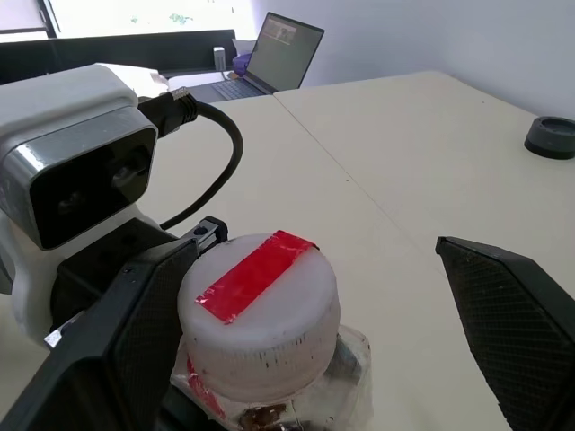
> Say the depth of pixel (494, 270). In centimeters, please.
7.6
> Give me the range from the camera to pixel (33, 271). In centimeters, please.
11.8
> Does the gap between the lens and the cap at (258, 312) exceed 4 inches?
No.
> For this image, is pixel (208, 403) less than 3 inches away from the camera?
No.
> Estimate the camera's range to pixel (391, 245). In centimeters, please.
35.0
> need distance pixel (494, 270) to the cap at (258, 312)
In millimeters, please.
52
